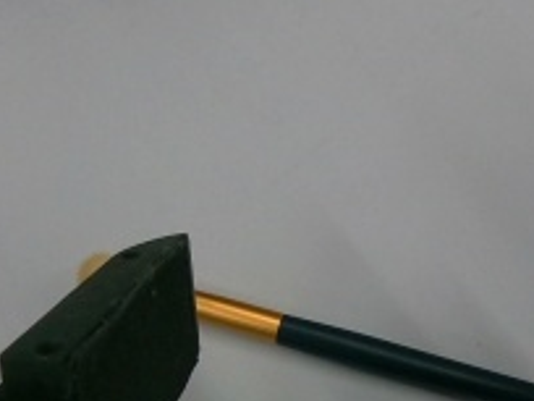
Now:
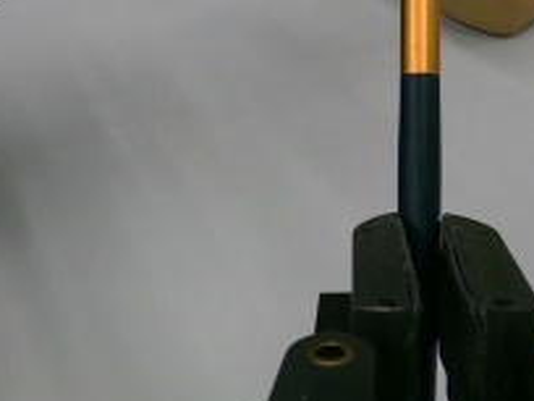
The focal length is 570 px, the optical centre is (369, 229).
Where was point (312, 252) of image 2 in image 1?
[91, 145]
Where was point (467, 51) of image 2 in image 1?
out of view
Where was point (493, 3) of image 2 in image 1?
out of view
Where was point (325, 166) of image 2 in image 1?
[130, 28]
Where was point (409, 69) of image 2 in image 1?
moved
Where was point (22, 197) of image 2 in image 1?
out of view
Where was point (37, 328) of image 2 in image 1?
out of view
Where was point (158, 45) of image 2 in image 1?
out of view
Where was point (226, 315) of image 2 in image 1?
out of view
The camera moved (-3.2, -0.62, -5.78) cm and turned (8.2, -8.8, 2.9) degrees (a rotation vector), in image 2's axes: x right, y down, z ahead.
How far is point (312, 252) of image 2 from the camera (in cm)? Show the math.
Match in image 1: (91, 145)
Lens distortion: small
With the camera's turn undone = (91, 145) rotated by (-8.2, 8.8, -2.9) degrees = (193, 241)
Disparity in x = 193 - 312 = -119 px
Pixels from centre = 193 - 369 = -176 px
Depth = (focal length · move right - pixels from centre · move ahead) / disparity = (570 · (-3.2) - (-176) · (-5.78)) / (-119) = (-1824 - 1017.28) / (-119) = -2841.28 / (-119) = 23.9 cm
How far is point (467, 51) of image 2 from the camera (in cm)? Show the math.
Match in image 1: out of view, so can't triangulate
Depth ≈ 30.5 cm
